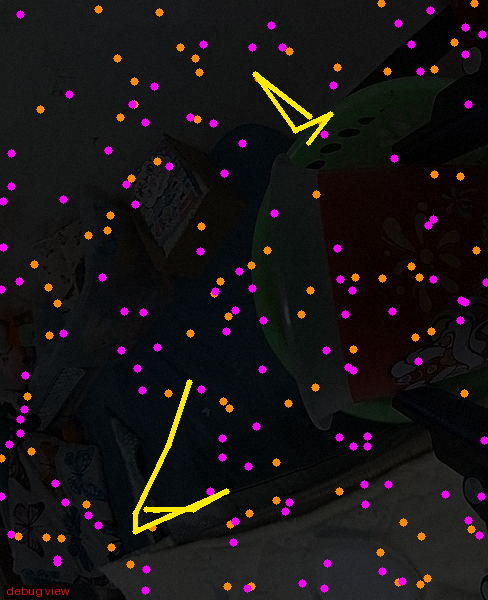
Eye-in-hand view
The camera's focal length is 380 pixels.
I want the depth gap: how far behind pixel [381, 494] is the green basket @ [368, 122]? The green basket @ [368, 122] sits 0.101 meters further back.
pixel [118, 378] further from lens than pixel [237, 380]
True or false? true
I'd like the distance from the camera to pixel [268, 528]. 0.267 meters, roughly.
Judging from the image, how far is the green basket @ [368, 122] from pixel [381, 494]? It comes to 0.304 meters.
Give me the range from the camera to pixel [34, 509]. About 1.097 meters from the camera.
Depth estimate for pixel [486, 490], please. Its depth is about 0.064 meters.
